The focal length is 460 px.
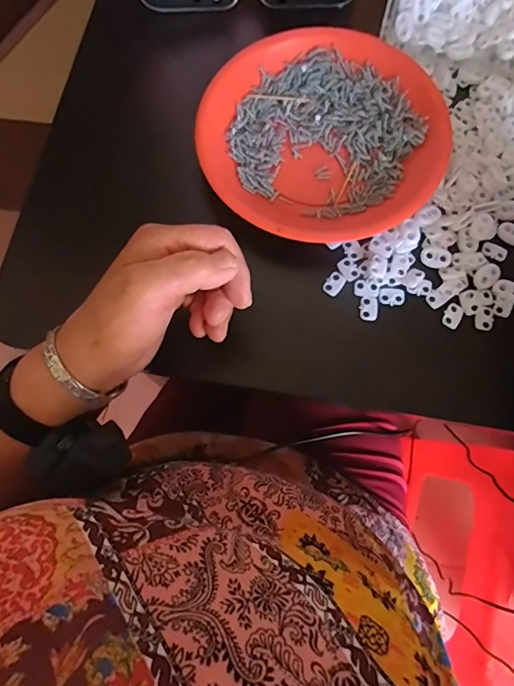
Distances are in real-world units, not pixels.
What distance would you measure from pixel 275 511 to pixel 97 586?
0.421 feet

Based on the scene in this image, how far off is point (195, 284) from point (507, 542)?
1.808 feet

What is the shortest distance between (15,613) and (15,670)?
0.022 meters

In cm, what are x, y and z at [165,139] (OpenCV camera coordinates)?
(-9.5, -21.1, 48.1)

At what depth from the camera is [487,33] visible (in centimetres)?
39.1

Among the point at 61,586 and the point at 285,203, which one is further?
the point at 285,203

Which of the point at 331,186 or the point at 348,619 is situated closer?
the point at 348,619

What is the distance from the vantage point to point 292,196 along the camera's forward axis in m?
0.378

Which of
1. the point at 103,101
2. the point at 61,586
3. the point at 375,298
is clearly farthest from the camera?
the point at 103,101

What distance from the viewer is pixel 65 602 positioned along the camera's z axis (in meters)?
0.190

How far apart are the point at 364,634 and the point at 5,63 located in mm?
1752

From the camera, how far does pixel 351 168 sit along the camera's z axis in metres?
0.379

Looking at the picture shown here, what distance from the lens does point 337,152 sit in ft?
1.260

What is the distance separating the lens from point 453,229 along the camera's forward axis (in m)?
0.361

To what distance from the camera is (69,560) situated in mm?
206

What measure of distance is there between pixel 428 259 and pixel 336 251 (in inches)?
2.75

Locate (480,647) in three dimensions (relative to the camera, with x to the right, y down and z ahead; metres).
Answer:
(0.259, 0.352, 0.538)

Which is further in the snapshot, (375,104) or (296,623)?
(375,104)

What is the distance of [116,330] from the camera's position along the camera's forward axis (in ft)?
0.793

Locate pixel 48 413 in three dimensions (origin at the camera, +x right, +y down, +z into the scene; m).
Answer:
(-0.119, 0.040, 0.266)

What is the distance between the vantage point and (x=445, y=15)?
388 millimetres

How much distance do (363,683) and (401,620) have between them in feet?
0.148

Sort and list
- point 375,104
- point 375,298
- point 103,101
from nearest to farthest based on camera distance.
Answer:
point 375,298, point 375,104, point 103,101
